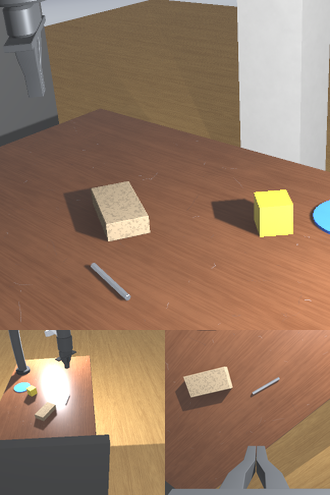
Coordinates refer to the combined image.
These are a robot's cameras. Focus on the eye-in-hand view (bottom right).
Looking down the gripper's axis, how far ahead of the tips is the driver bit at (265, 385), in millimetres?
Roughly 207mm
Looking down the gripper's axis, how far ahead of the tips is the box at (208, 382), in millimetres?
Roughly 194mm
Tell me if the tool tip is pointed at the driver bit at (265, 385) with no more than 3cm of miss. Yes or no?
No
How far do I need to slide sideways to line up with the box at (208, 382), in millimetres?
Left: 119mm
